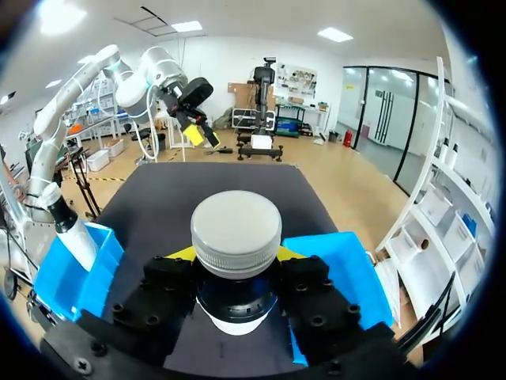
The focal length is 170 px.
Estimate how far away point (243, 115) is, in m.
3.342
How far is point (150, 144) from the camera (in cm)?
248.6
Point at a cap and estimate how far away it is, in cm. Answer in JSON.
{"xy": [236, 223], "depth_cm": 7.8}
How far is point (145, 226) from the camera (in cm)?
36.2
